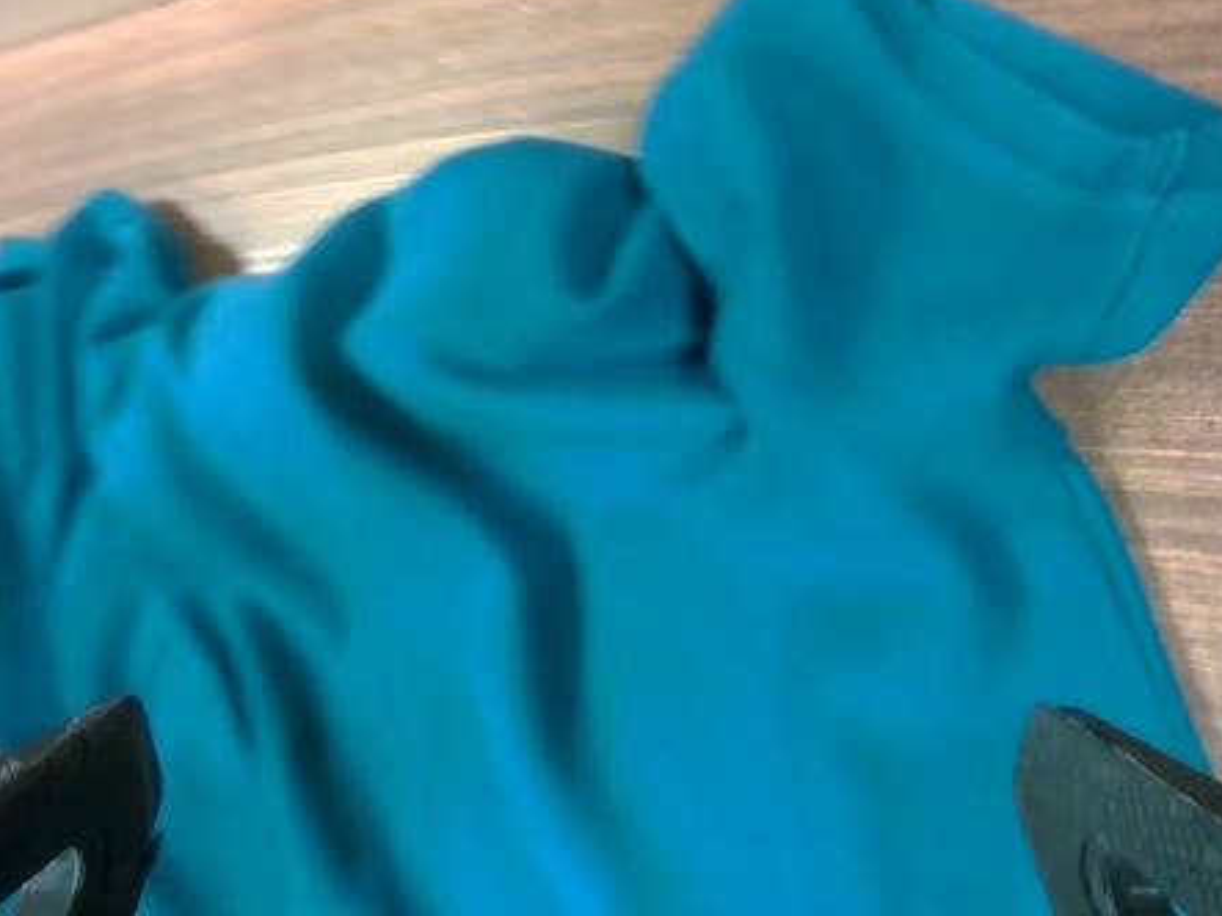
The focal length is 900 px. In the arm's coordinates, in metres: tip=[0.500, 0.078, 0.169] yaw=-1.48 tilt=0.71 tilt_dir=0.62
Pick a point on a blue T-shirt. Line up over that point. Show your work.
Blue T-shirt: pixel (555, 517)
Going straight down, the gripper lands at: (855, 641)
Gap right in the picture ≈ -0.096 m
Gap up in the picture ≈ 0.036 m
Picture right, in the arm's axes = (cos(yaw), sin(yaw)) = (cos(-1.48), sin(-1.48)) = (0.091, -0.996)
Picture up, in the arm's axes = (-sin(yaw), cos(yaw)) = (0.996, 0.091)
Move = gap right × picture right + gap up × picture up = -0.096 × (0.091, -0.996) + 0.036 × (0.996, 0.091) = (0.027, 0.099) m
Target = tip + move = (0.500, 0.078) + (0.027, 0.099) = (0.527, 0.177) m
Length of the move = √(0.027² + 0.099²) = 0.103 m
Lined up before moving (within 0.02 m)? 0.103 ≥ 0.02, so no
